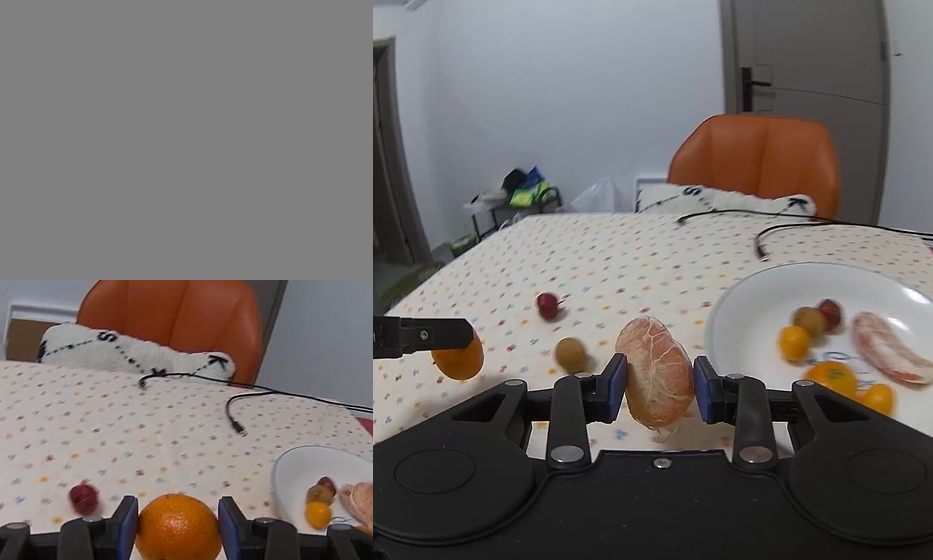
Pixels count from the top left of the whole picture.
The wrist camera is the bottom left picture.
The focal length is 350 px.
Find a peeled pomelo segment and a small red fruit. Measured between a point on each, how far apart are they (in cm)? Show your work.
Peeled pomelo segment: pixel (369, 503), depth ≈ 21.8 cm
Small red fruit: pixel (83, 499), depth ≈ 25.6 cm
Difference in the image plane ≈ 20.8 cm
Depth difference = 25.6 - 21.8 = 3.8 cm
Total distance = sqrt(difference in the image plane^2 + depth difference^2) = sqrt(20.8^2 + 3.8^2) = 21.1 cm
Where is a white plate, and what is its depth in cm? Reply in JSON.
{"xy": [296, 470], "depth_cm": 34.6}
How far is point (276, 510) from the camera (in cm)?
32.3
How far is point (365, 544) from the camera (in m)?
0.085
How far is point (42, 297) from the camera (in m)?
1.494
